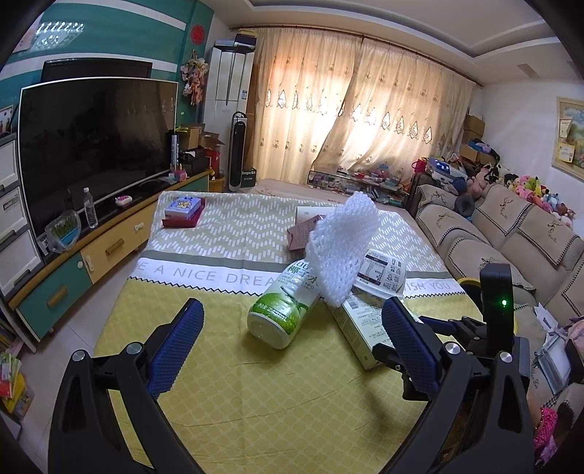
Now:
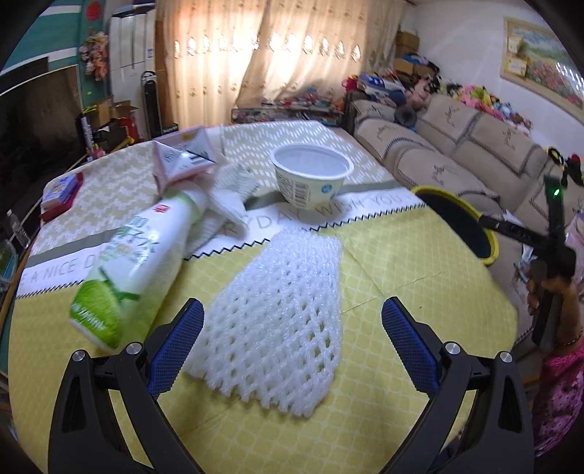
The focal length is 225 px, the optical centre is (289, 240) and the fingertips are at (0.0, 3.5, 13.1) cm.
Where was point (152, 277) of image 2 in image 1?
[313, 300]
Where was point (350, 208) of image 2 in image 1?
[416, 288]
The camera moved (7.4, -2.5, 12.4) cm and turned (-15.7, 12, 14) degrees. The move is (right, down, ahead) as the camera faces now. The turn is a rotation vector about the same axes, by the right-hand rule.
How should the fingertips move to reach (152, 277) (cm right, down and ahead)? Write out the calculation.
Same point in image 1: (313, 300)
Lens distortion: too large to triangulate
Estimated depth ≈ 12.4 cm
Right of the camera ≈ -8.8 cm
Down from the camera ≈ 2.4 cm
Offset = (right, down, depth) - fingertips = (-8.8, 2.4, 12.4) - (0.0, 3.5, 13.1) = (-8.8, -1.1, -0.7) cm
Would closing now pinch that exact spot? no
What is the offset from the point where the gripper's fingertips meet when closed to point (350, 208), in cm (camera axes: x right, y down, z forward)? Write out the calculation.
Same point in image 1: (416, 288)
Lens distortion: too large to triangulate
Estimated depth ≈ 26.1 cm
Right of the camera ≈ 7.2 cm
Down from the camera ≈ -3.8 cm
Offset = (right, down, depth) - fingertips = (7.2, -3.8, 26.1) - (0.0, 3.5, 13.1) = (7.2, -7.3, 13.0) cm
Would closing now pinch that exact spot? no
